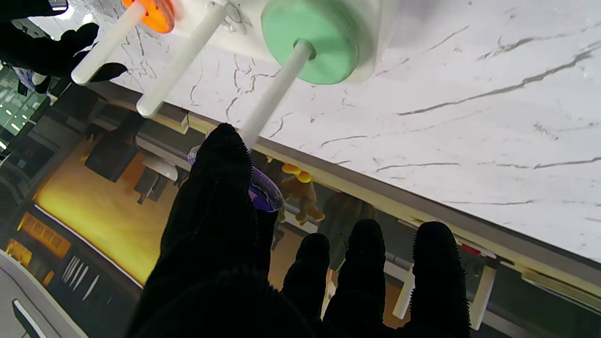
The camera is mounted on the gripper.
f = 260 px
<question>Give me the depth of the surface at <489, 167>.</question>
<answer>233 millimetres</answer>
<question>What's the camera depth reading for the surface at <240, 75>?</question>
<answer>325 millimetres</answer>
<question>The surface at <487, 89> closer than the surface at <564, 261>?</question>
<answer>yes</answer>
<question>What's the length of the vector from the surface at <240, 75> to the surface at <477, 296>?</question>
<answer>612 millimetres</answer>
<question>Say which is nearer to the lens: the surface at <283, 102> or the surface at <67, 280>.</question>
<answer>the surface at <283, 102></answer>
